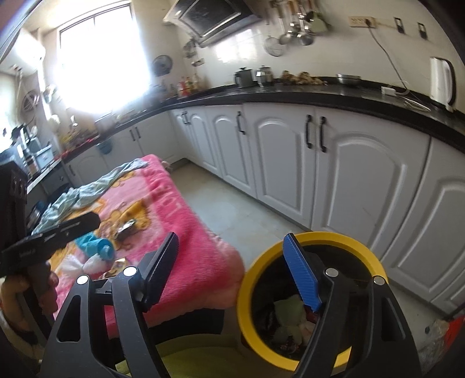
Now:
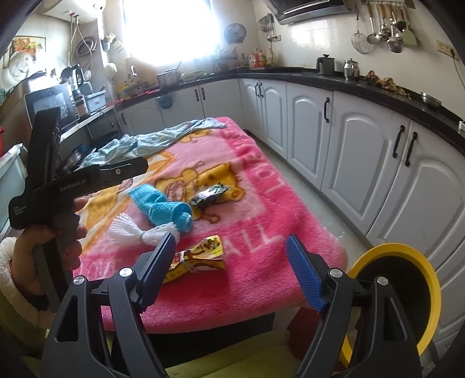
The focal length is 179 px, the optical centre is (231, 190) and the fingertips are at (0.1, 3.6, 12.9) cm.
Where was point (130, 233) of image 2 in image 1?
[76, 267]
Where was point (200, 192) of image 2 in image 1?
[120, 228]
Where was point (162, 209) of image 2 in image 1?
[90, 245]
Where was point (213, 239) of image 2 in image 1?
[119, 261]
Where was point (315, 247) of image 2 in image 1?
[197, 255]
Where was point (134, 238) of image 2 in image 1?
[79, 271]
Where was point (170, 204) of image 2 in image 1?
[95, 241]
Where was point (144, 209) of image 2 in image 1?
[83, 249]
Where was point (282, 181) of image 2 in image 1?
[180, 205]
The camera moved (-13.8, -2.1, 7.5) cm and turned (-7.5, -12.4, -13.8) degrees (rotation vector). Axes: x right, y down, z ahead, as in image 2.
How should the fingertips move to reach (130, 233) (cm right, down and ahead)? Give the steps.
Match in image 1: (76, 267)
Lens distortion: too large to triangulate
Depth by eye ≈ 27.1 cm
Right of the camera ≈ -17.6 cm
Down from the camera ≈ 7.4 cm
Offset = (right, down, depth) − fingertips = (-17.6, 7.4, 27.1) − (0.1, 3.6, 12.9) = (-17.7, 3.8, 14.2) cm
Between the fingers? no
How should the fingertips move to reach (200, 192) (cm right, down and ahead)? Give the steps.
Match in image 1: (120, 228)
Lens distortion: too large to triangulate
Depth by eye ≈ 35.8 cm
Right of the camera = (x − centre x) × depth ÷ focal length = (200 − 231) × 35.8 ÷ 179 = -6.2 cm
Down from the camera = (y − centre y) × depth ÷ focal length = (192 − 190) × 35.8 ÷ 179 = 0.4 cm
Offset = (right, down, depth) − fingertips = (-6.2, 0.4, 35.8) − (0.1, 3.6, 12.9) = (-6.3, -3.2, 22.9) cm
Between the fingers? no
